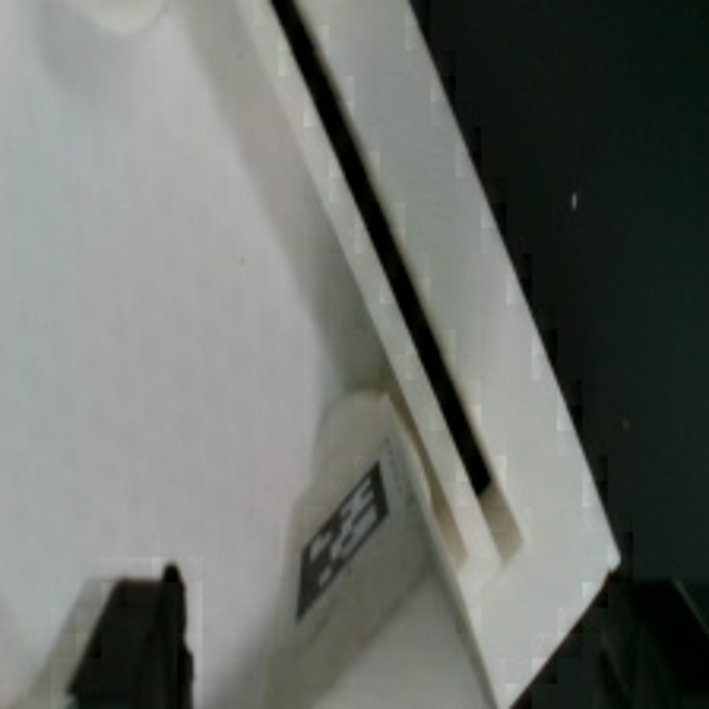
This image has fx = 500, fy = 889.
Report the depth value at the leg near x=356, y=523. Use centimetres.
9.8 centimetres
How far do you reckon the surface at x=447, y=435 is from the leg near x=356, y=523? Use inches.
1.7 inches
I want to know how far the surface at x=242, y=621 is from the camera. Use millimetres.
164 millimetres
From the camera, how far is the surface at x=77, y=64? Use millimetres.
145 millimetres
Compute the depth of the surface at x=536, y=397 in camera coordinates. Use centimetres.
13.1 centimetres
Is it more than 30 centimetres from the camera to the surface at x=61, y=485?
no
